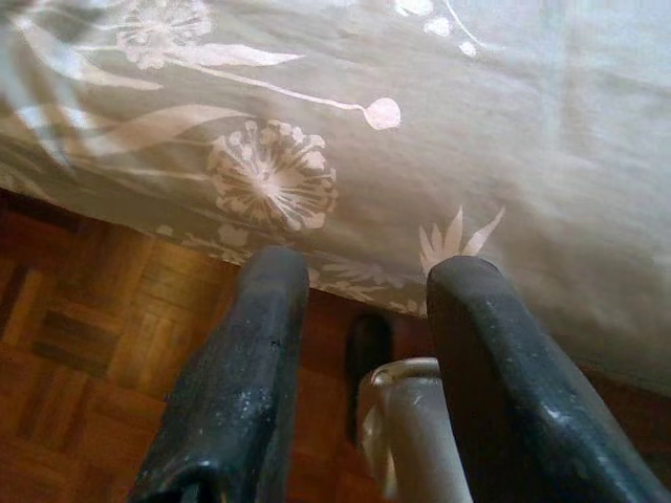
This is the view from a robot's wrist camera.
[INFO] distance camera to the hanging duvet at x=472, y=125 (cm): 25
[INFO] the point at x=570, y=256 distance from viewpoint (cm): 25
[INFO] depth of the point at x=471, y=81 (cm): 25
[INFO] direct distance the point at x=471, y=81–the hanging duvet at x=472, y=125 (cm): 3
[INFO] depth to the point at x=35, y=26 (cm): 26
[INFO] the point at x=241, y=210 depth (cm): 28
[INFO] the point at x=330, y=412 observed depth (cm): 66
